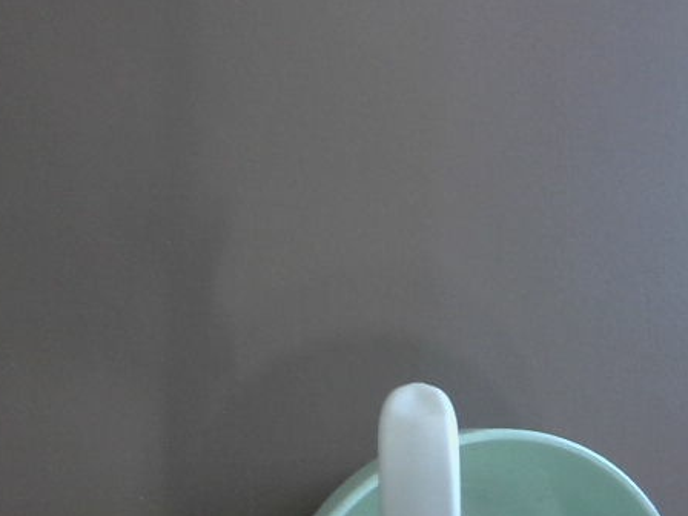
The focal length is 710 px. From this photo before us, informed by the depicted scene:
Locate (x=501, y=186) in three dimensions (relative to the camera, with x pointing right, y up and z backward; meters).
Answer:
(0.061, 0.027, -0.272)

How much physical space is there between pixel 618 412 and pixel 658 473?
0.032 metres

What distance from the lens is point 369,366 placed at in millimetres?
259

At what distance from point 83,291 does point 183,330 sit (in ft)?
0.113

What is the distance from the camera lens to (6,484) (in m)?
0.233

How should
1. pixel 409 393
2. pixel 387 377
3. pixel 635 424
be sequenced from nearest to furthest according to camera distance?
pixel 409 393, pixel 387 377, pixel 635 424

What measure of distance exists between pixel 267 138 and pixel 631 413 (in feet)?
0.594

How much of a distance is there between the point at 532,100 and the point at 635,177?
0.054m

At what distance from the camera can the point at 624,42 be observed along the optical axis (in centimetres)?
28.7

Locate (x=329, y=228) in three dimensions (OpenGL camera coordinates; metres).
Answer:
(-0.005, 0.011, -0.257)

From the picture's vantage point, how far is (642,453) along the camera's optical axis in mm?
289

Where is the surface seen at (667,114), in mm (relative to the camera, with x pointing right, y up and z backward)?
(134, 60, -291)

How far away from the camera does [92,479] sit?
0.237 meters

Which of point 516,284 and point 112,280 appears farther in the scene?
point 516,284

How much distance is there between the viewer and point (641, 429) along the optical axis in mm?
287

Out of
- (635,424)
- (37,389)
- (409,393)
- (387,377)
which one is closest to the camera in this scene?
(409,393)

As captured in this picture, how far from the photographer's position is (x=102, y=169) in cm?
24.0

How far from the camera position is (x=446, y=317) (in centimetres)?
26.6

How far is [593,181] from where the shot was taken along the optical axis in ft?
0.924

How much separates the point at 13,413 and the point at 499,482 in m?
0.169

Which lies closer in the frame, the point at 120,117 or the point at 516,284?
the point at 120,117

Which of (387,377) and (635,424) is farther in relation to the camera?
(635,424)

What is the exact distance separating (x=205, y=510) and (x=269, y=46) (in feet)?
0.534
